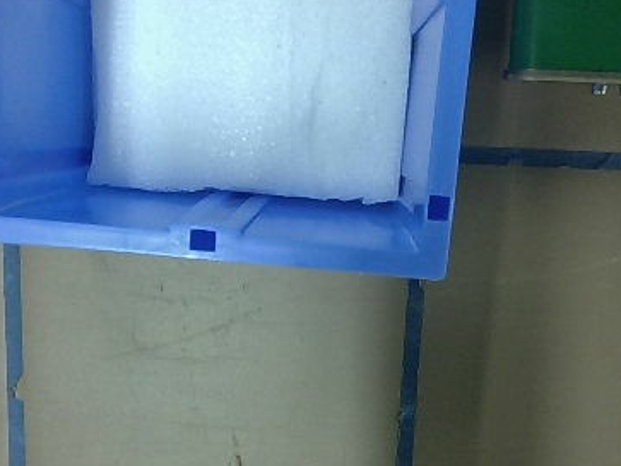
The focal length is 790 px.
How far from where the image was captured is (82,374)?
47.6 cm

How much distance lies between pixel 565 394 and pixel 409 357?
0.097m

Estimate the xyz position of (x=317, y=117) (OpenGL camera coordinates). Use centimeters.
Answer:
(0.4, 6.0, -41.9)

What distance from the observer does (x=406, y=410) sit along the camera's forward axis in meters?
0.473

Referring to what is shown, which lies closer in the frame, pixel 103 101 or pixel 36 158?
pixel 36 158

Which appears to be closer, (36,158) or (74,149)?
(36,158)

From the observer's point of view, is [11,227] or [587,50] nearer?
[11,227]

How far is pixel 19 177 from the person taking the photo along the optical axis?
1.160ft

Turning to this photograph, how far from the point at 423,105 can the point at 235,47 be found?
11.1 cm

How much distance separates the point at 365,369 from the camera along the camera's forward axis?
0.471 meters

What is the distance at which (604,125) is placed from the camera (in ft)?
1.475

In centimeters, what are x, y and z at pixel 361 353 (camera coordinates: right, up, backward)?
(3.1, -7.2, -47.0)

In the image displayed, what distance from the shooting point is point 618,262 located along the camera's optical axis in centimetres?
45.9

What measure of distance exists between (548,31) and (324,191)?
0.443 feet

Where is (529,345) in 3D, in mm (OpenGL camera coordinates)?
(130, -67, -467)

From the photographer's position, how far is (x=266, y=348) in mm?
471

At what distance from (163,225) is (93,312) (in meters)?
0.153

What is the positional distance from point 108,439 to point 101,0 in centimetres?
25.4

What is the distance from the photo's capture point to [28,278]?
46.9cm

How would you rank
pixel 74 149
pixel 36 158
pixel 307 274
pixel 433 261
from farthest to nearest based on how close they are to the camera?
1. pixel 307 274
2. pixel 74 149
3. pixel 36 158
4. pixel 433 261

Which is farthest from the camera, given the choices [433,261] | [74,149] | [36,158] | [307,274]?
[307,274]

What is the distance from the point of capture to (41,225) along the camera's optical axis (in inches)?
12.81

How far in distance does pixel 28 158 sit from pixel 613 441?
1.205 feet
